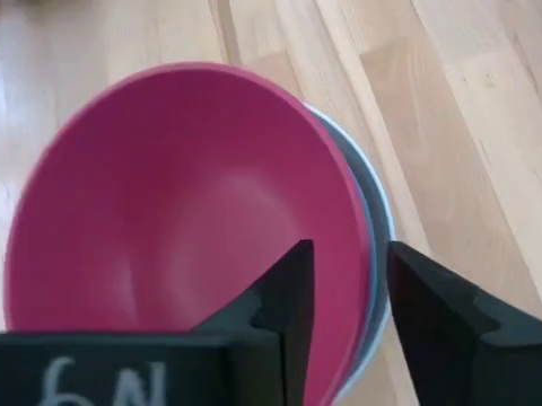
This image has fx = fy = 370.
Along the gripper's pointing direction, the pink bowl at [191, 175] lies ahead of the fingertips by three inches.
Laterally, the pink bowl lies away from the gripper tips by three inches left.
